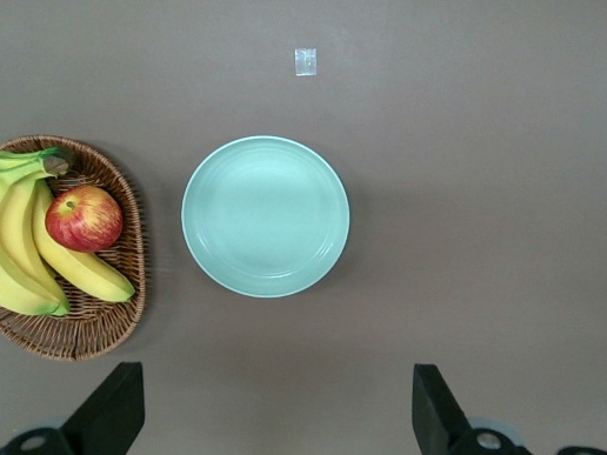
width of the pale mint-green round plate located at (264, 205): 19.8 centimeters
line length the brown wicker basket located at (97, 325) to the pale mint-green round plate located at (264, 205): 26.5 centimeters
